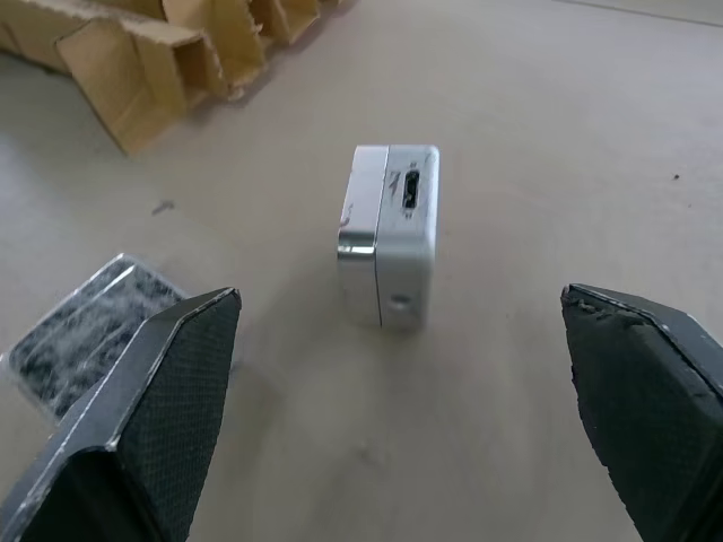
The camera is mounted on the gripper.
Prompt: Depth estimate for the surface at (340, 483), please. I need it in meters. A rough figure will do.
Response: Approximately 0.11 m.

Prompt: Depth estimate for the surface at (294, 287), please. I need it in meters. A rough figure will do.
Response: Approximately 0.14 m.

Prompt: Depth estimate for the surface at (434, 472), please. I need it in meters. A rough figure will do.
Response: Approximately 0.11 m.

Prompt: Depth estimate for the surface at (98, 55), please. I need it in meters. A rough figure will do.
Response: Approximately 0.16 m.

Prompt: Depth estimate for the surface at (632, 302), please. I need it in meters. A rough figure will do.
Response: Approximately 0.08 m.

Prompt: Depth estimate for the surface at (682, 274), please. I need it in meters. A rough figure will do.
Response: Approximately 0.13 m.

